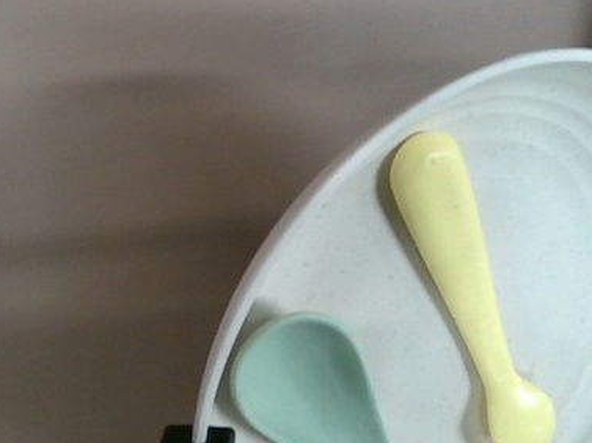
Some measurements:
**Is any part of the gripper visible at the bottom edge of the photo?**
Yes, small dark parts of it show at the bottom edge.

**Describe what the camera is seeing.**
A pale, speckled round dish sits on a brownish surface and is partly cut off by the frame. Inside it are a yellow utensil and a light green spoon-like item, which runs off the bottom of the photo.

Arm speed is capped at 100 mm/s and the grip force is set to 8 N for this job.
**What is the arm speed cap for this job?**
100 mm/s.

**Distance, the spot at pixel (462, 285) to the point at (465, 88) in centimetres? Number only.**
6.2

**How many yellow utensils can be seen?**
Just one.

